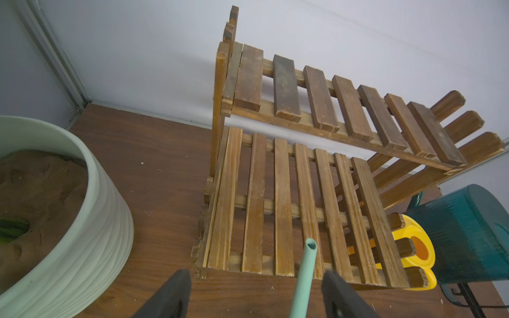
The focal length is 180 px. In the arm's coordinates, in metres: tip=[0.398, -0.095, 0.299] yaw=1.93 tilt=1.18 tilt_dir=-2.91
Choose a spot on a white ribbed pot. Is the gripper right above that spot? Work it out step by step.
White ribbed pot: pixel (78, 269)
Where the gripper would land: (208, 312)
Offset right in the picture ≈ -0.147 m
Offset up in the picture ≈ 0.024 m
Picture right, in the arm's axes = (cos(yaw), sin(yaw)) = (cos(1.93), sin(1.93)) = (-0.352, 0.936)
Picture up, in the arm's axes = (-sin(yaw), cos(yaw)) = (-0.936, -0.352)
Move = offset right × picture right + offset up × picture up = -0.147 × (-0.352, 0.936) + 0.024 × (-0.936, -0.352) = (0.029, -0.146) m
New position = tip + move = (0.398, -0.095) + (0.029, -0.146) = (0.427, -0.241) m
Length of the move = √(0.029² + (-0.146)²) = 0.149 m
Lined up (within 0.02 m)? 0.149 ≥ 0.02, so no
